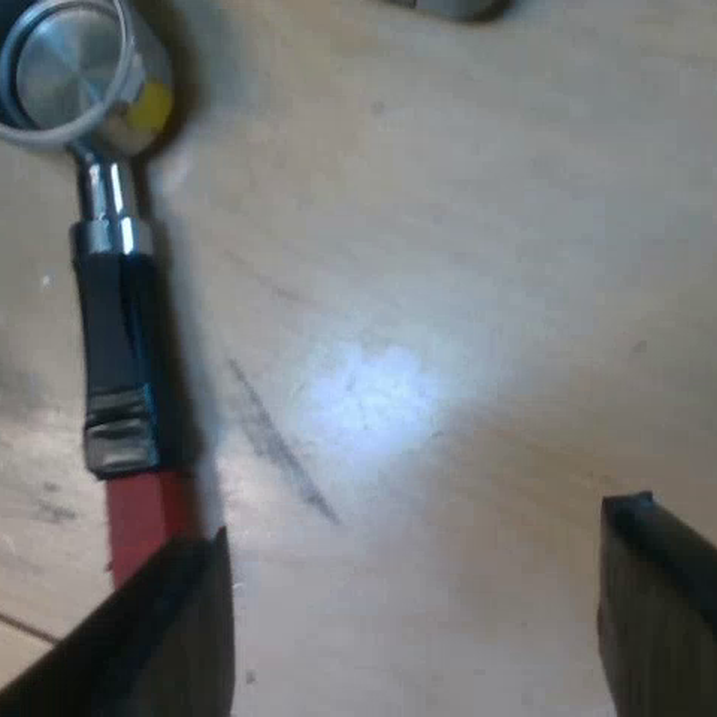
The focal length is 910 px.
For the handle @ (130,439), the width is 2.4 cm.
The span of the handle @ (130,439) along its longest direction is 7.0 cm.
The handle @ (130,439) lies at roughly 28.7 cm from the camera.
